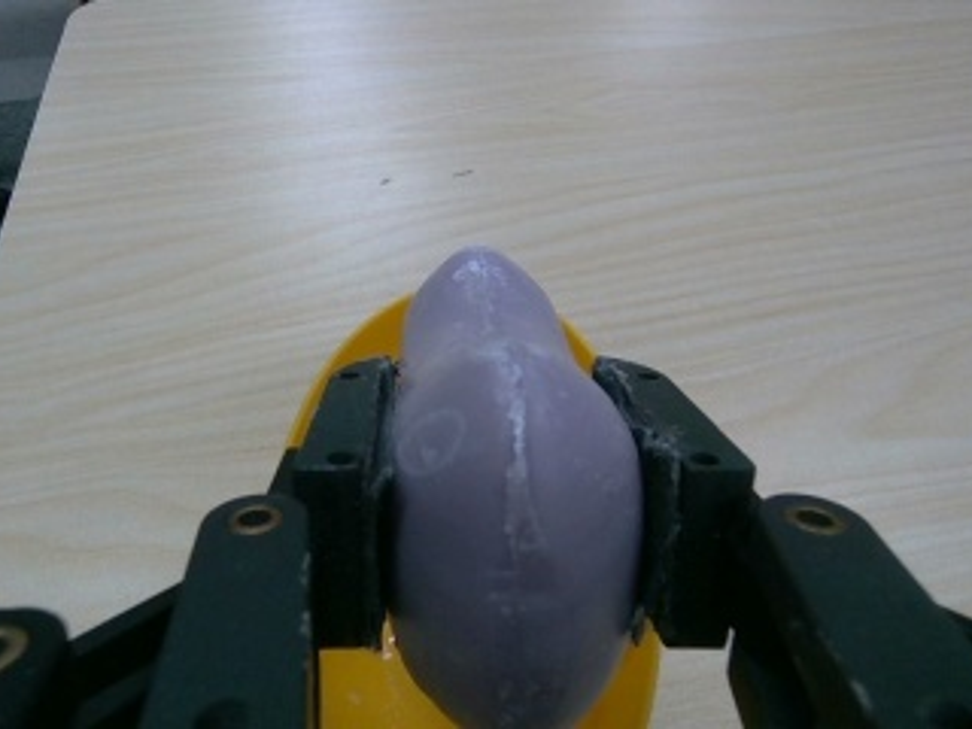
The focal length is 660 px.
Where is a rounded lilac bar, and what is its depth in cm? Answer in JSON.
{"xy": [511, 490], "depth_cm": 7.0}
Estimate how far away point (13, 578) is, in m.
0.177
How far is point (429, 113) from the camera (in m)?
0.313
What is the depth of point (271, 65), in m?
0.340
